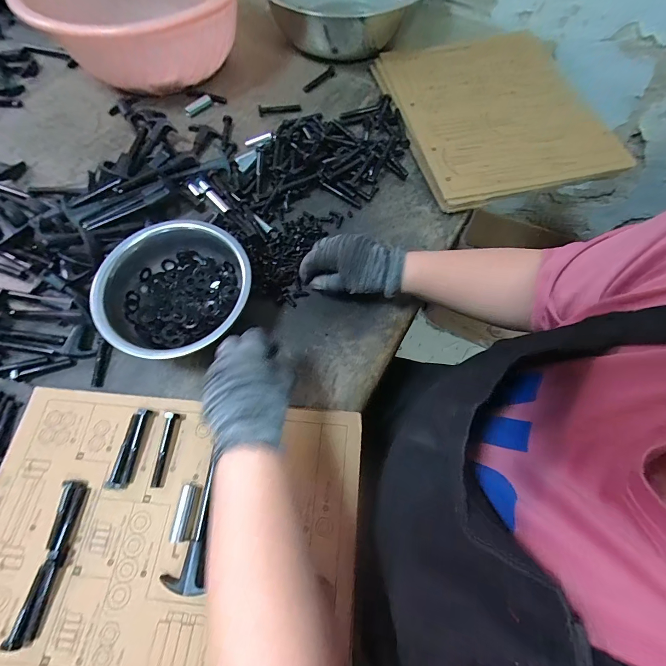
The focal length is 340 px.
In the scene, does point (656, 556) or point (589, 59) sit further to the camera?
point (589, 59)

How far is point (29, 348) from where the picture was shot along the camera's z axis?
0.424 metres

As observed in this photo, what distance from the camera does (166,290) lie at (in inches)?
17.78

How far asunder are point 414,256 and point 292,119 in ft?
1.341

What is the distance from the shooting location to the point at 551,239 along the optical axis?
1.103m

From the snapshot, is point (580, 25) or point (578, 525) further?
point (580, 25)

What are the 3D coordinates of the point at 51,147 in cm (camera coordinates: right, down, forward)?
(-48.7, -32.1, 59.0)

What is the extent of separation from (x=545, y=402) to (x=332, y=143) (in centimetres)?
51.4

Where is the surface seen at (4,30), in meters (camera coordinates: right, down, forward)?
(-0.718, -0.659, 0.744)

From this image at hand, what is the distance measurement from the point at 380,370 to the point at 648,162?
96.4 cm

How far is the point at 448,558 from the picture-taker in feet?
0.623

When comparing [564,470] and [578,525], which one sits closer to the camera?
[578,525]

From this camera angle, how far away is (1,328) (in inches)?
17.34

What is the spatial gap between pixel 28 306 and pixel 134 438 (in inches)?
10.29

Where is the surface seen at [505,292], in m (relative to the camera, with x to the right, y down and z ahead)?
(0.192, -0.045, 0.380)

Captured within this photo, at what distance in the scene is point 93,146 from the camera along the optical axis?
585 mm

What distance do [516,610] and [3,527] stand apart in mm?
459

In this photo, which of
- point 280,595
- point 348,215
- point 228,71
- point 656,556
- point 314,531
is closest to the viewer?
point 656,556

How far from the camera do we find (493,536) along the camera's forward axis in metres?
0.161

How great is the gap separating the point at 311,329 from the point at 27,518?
0.354 m

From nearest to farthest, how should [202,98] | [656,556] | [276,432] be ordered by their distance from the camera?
[656,556], [276,432], [202,98]

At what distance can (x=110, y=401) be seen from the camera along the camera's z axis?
39.1 centimetres

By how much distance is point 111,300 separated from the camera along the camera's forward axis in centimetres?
42.0
